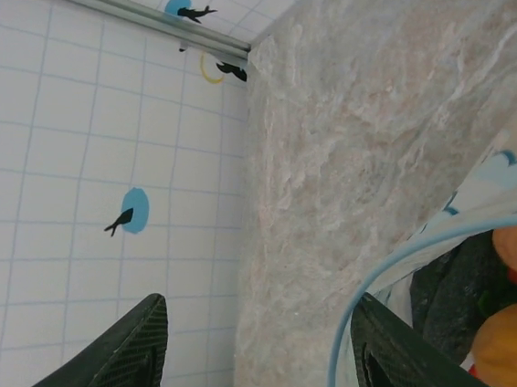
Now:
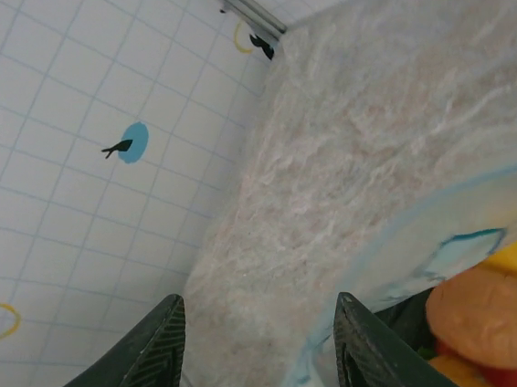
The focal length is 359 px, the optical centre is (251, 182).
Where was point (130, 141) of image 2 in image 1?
[131, 211]
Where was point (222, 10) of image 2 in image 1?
[181, 49]
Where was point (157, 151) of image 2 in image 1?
[161, 210]
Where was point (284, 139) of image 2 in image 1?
[288, 156]
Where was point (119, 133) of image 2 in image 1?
[117, 206]
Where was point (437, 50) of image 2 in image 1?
[423, 11]
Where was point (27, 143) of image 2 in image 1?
[26, 249]
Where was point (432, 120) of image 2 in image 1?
[447, 86]
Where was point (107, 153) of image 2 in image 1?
[111, 231]
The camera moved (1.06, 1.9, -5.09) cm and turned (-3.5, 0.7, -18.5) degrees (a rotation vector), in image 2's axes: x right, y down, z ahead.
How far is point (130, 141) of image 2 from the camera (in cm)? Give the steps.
In image 1: (131, 211)
Lens distortion: small
Without the rotation = (131, 211) rotated by (3.5, -0.7, 18.5) degrees = (127, 149)
Disparity in y = 149 − 141 = 8 px, too small to triangulate
Estimated depth ≈ 70.1 cm
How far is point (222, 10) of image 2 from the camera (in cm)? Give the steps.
In image 1: (181, 49)
Lens distortion: small
Without the rotation = (181, 49) rotated by (3.5, -0.7, 18.5) degrees = (225, 7)
Disparity in x = 225 − 222 = 3 px, too small to triangulate
Estimated depth ≈ 77.9 cm
